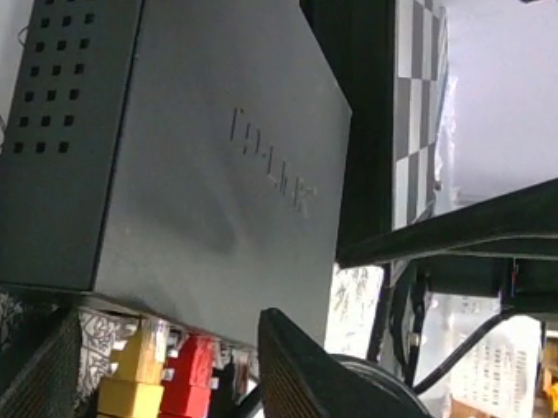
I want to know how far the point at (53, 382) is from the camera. about 12.3 centimetres
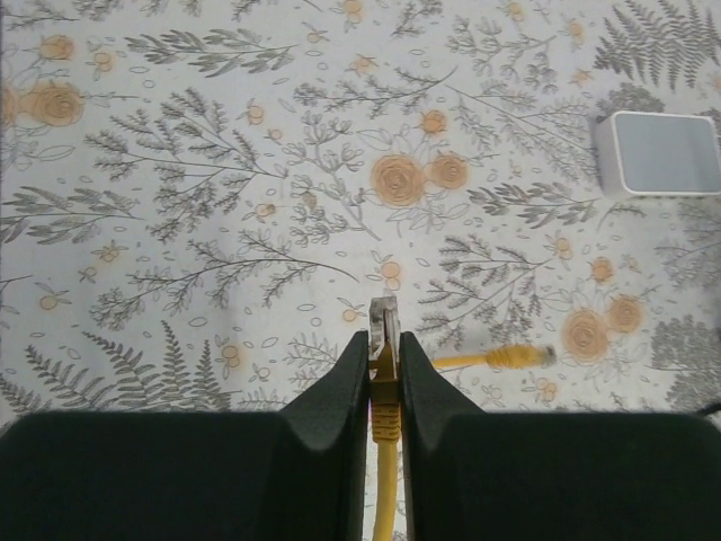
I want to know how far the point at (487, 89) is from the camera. about 37.6 centimetres
